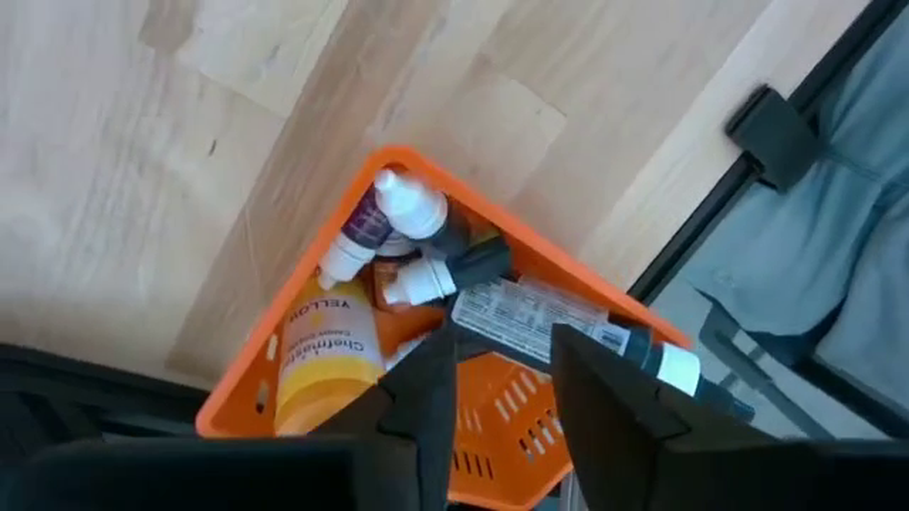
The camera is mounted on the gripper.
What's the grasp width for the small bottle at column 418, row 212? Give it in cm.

1.6cm

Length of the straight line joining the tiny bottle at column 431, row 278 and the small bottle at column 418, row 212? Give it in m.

0.032m

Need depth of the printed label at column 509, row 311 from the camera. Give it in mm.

169mm

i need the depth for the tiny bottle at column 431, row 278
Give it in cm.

15.6cm

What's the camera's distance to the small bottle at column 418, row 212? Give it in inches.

5.1in

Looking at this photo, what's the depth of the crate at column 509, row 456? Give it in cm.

22.1cm

